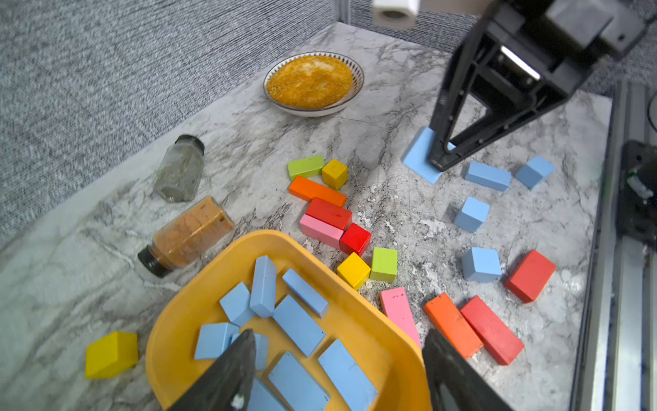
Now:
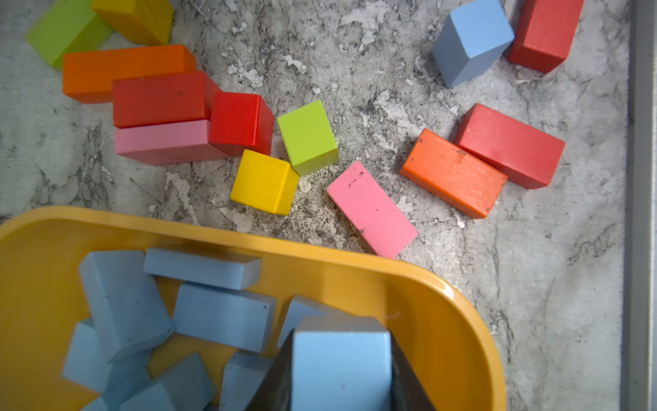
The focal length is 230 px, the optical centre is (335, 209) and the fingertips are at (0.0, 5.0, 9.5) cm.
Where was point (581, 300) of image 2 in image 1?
out of view
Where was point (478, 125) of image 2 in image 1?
[475, 308]
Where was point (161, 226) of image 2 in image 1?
[314, 260]
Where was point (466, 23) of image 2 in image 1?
[478, 255]
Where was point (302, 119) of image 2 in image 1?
[385, 253]
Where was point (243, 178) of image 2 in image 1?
[347, 263]
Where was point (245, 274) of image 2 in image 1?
[324, 307]
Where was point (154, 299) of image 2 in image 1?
[274, 293]
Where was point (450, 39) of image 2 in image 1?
[469, 258]
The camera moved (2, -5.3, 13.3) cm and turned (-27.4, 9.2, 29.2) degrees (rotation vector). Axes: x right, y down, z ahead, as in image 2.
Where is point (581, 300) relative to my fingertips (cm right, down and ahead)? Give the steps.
Match in image 1: out of view, so can't triangulate
Depth by eye ≈ 15.1 cm
Right of the camera ≈ 16.2 cm
Down from the camera ≈ 5.6 cm
Offset = (right, down, depth) - fingertips = (16.2, 5.6, 15.1) - (0.0, 5.0, 9.5) = (16.2, 0.6, 5.6) cm
Between the fingers? no
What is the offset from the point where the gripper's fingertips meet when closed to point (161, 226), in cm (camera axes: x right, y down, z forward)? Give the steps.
Match in image 1: (314, 260)
Lens distortion: small
With the camera's turn undone = (314, 260) rotated by (27.4, -9.2, -29.2) degrees = (277, 166)
Shift in x = 277 - 161 = 116 px
Pixels from centre = 277 - 335 = -58 px
Depth = (focal length * move right - pixels from centre * move ahead) / shift = (230 * 2 - (-58) * 13.3) / 116 = (460 - (-771.4)) / 116 = 1231.4 / 116 = 10.6 cm
Right of the camera = (x - centre x) * depth / focal length = (161 - 335) * 10.6 / 230 = -8.0 cm
Down from the camera = (y - centre y) * depth / focal length = (226 - 209) * 10.6 / 230 = 0.8 cm
Offset = (right, down, depth) - fingertips = (-8.0, 0.8, 10.6) - (0.0, 5.0, 9.5) = (-8.0, -4.2, 1.1) cm
Between the fingers? no
